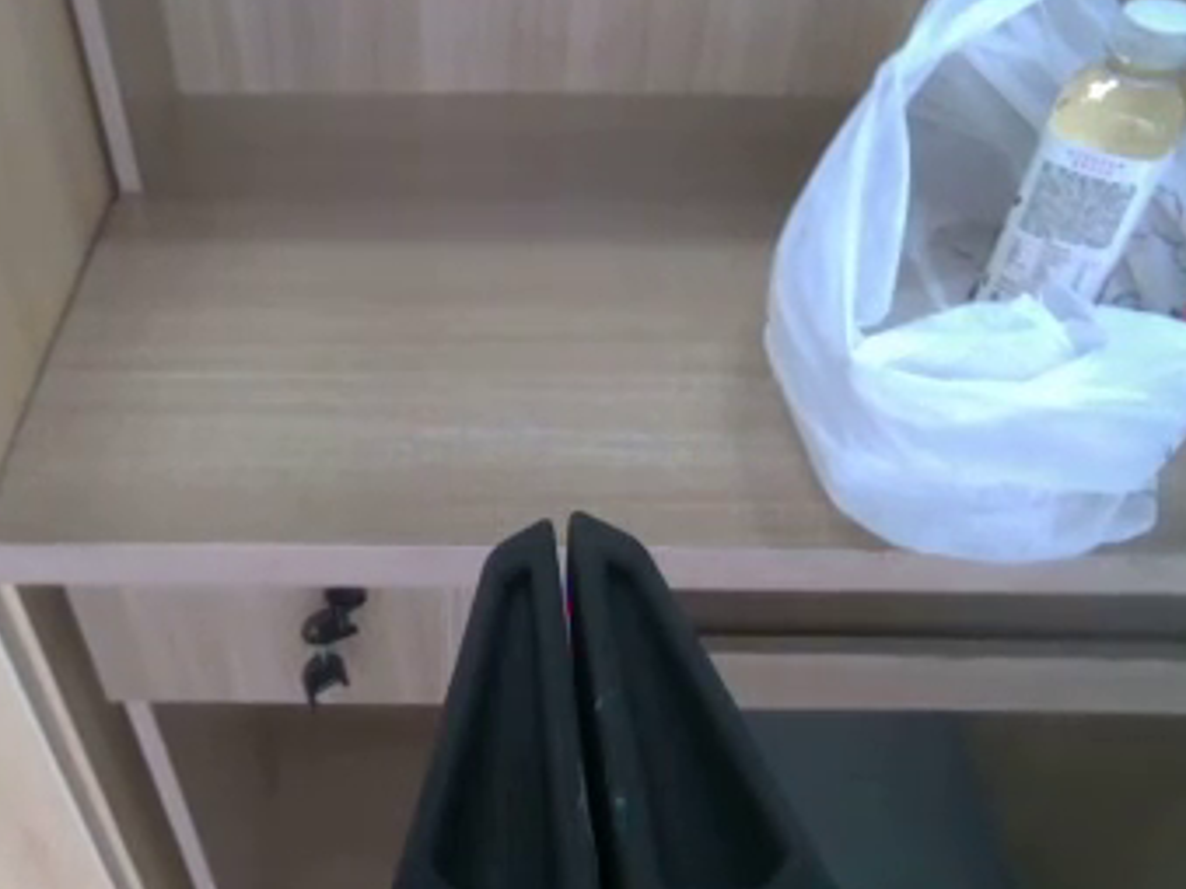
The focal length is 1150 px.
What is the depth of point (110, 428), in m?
0.543
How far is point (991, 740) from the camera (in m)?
1.100
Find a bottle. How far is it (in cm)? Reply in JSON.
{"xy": [1121, 117], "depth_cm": 50.4}
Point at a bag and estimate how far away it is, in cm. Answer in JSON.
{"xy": [995, 414], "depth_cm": 44.6}
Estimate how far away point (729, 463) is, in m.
0.534
